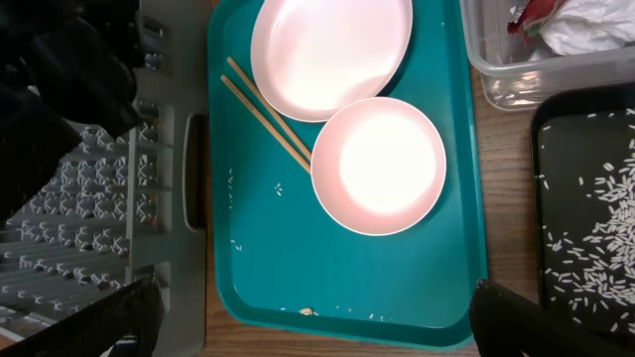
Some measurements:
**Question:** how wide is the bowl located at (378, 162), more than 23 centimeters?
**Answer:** no

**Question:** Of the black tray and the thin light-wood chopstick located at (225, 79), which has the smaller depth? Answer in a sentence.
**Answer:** Between the black tray and the thin light-wood chopstick located at (225, 79), the one closer to the camera is the black tray.

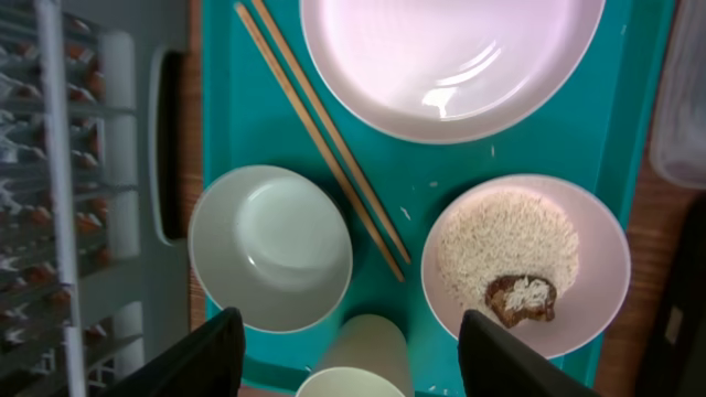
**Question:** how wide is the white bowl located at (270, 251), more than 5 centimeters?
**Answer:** yes

